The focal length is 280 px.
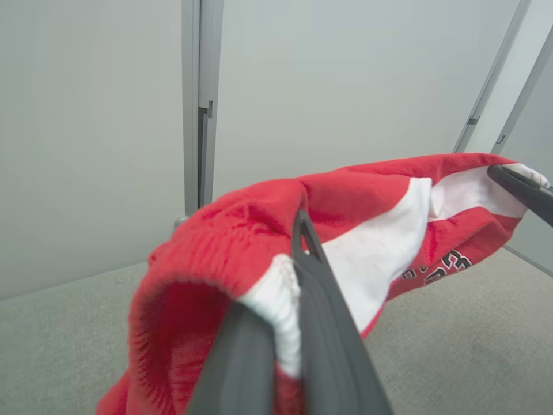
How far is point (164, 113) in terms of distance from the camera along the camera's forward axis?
20.77 inches

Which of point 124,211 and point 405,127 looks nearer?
point 124,211

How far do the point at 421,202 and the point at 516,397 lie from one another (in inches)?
11.04

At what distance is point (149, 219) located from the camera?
24.81 inches

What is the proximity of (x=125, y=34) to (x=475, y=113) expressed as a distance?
1.12m

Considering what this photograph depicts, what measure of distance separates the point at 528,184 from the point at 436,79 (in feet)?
2.55

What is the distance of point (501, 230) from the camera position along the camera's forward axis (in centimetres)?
19.5

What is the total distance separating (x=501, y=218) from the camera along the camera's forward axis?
20.0 cm

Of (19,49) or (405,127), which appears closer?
(19,49)

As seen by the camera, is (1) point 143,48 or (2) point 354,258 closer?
(2) point 354,258

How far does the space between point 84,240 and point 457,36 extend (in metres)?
1.07

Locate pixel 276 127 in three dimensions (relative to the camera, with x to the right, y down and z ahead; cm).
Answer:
(0.1, -18.8, 65.6)

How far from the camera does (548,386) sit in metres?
0.27

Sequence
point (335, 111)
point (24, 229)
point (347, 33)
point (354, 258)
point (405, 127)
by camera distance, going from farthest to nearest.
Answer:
point (405, 127) > point (335, 111) > point (347, 33) > point (24, 229) > point (354, 258)

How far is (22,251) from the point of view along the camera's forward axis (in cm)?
53.9

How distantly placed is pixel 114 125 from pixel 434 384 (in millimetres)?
585

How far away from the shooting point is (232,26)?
50.0cm

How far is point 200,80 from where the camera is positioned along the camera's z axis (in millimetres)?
528

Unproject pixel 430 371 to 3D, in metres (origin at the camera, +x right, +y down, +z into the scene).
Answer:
(0.150, 0.161, 0.265)

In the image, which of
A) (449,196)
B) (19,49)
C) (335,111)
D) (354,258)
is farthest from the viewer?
(335,111)

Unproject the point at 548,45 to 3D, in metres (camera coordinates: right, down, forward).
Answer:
(0.781, -0.467, 0.713)

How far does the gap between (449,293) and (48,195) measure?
665mm

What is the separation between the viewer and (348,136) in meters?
0.77
